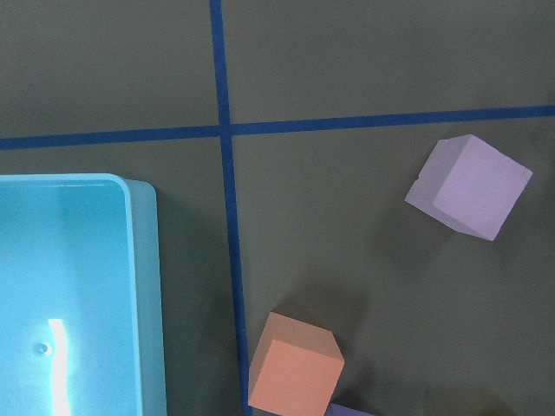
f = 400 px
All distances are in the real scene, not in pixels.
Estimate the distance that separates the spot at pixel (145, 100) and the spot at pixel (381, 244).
25cm
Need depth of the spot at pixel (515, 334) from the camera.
39cm
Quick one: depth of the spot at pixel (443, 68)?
36cm
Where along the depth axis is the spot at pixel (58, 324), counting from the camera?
37cm
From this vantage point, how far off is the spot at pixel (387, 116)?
36cm
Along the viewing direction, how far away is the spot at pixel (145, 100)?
35cm
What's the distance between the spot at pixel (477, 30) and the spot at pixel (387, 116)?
11cm
